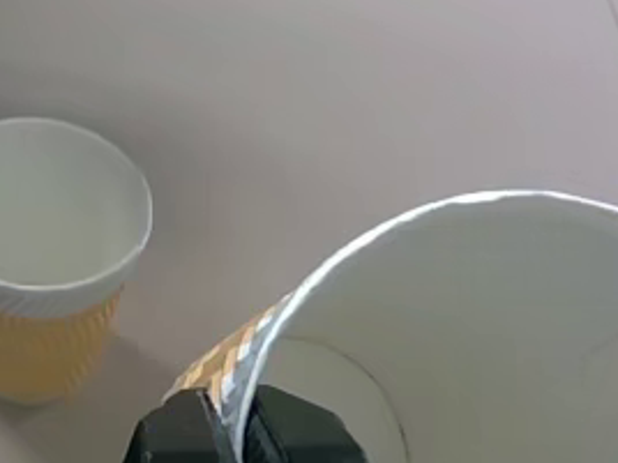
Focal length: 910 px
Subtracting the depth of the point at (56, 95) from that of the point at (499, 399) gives -29.5 centimetres.
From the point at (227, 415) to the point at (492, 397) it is 6.5 centimetres.
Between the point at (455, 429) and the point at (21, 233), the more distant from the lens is the point at (21, 233).
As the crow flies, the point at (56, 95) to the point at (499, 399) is 34.2 centimetres.
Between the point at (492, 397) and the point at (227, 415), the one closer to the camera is the point at (227, 415).
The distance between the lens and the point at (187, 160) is 42.9 centimetres.
